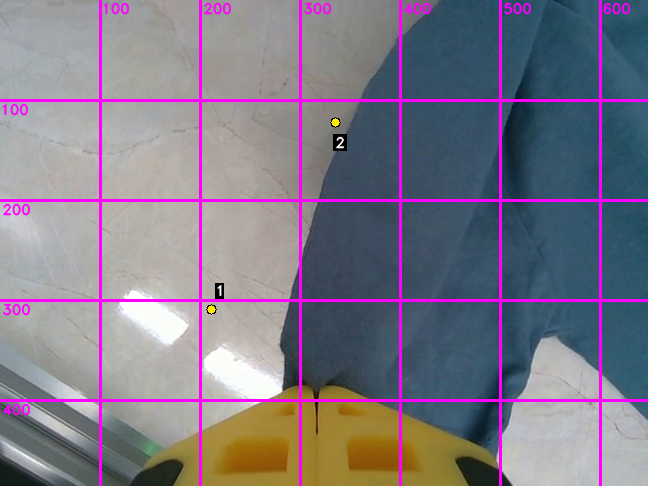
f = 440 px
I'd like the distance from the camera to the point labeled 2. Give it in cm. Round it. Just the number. 21
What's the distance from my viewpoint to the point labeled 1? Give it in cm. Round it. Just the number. 21
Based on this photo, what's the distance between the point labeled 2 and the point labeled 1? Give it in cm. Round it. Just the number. 11
